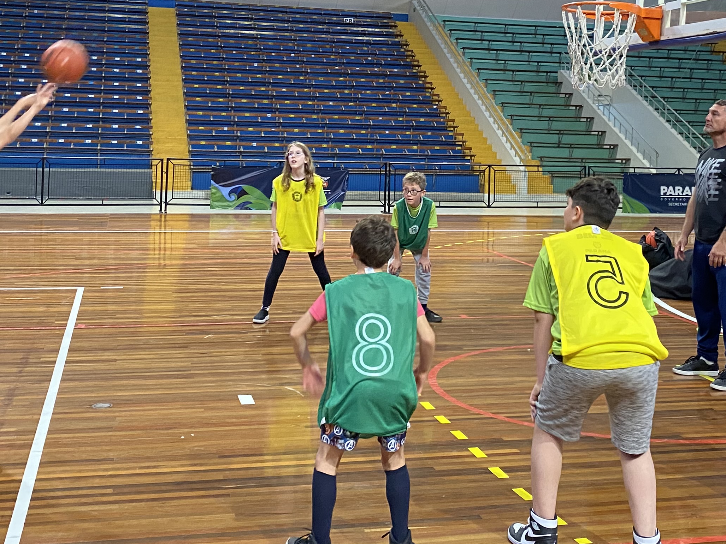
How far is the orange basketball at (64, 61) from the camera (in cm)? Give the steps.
Edge pixels: (40, 61), (88, 61)
Physical span ≈ 31.8 cm
Span in the image = 88 - 40 = 48 px
Focal length ≈ 930 px
Depth = focal length * physical span / span in the image = 930 * 31.8 / 48 = 616.1 cm
